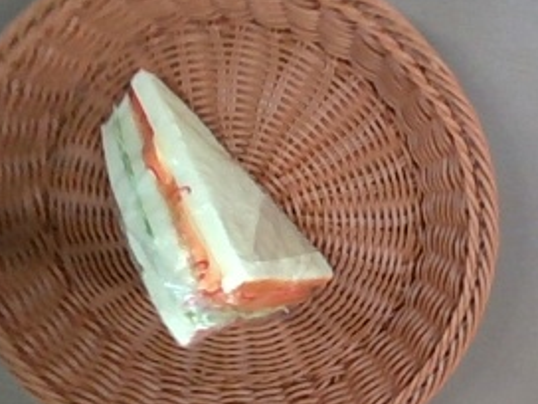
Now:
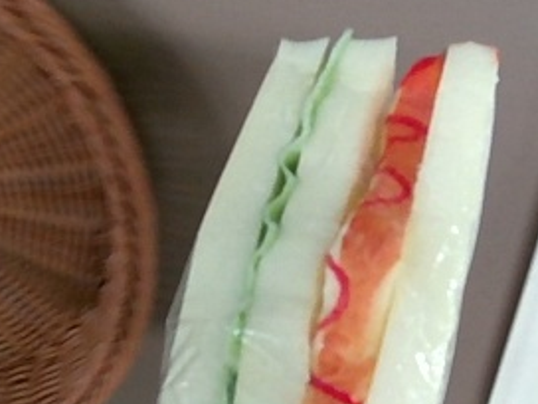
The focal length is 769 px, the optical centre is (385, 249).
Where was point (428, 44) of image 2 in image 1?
out of view
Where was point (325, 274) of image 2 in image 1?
out of view
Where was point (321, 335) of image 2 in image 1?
out of view
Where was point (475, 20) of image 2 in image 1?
out of view
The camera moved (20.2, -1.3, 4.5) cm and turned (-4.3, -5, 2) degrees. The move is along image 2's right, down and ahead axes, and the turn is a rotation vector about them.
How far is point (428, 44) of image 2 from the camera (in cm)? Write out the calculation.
Same point in image 1: out of view, so can't triangulate
Estimated depth ≈ 37.5 cm
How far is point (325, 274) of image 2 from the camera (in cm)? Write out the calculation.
Same point in image 1: out of view, so can't triangulate
Estimated depth ≈ 14.0 cm
